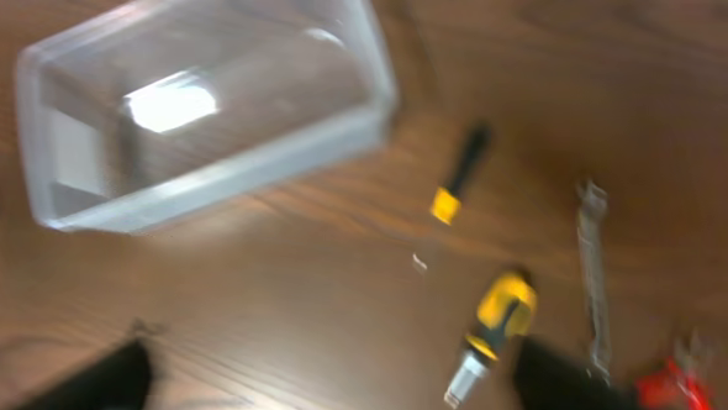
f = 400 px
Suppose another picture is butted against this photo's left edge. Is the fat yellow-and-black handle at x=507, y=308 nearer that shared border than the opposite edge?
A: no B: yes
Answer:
A
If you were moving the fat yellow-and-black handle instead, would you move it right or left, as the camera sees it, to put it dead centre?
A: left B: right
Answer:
A
